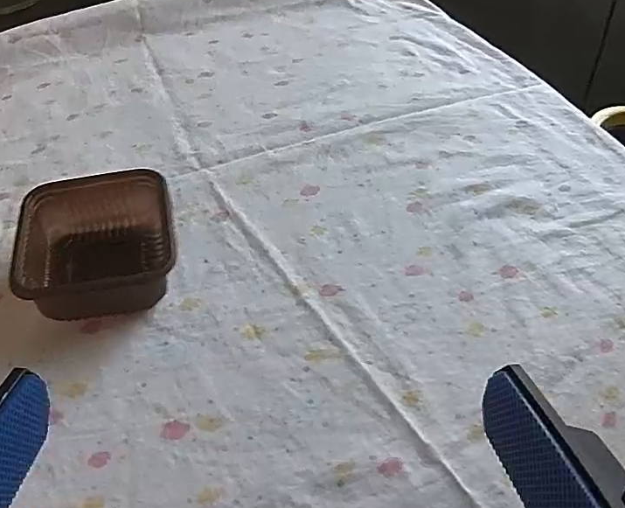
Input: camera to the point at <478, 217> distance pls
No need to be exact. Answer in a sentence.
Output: The camera is separated from the point at <478, 217> by 28cm.
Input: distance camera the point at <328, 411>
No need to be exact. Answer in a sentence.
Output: From the lens, the point at <328, 411> is about 20cm away.
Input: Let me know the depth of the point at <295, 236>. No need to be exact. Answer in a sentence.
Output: The point at <295, 236> is at a depth of 26cm.
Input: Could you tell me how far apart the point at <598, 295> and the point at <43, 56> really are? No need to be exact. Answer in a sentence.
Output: A string stretched from the point at <598, 295> to the point at <43, 56> would measure 41cm.
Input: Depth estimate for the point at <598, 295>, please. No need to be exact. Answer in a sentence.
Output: The scene depth at the point at <598, 295> is 24cm.
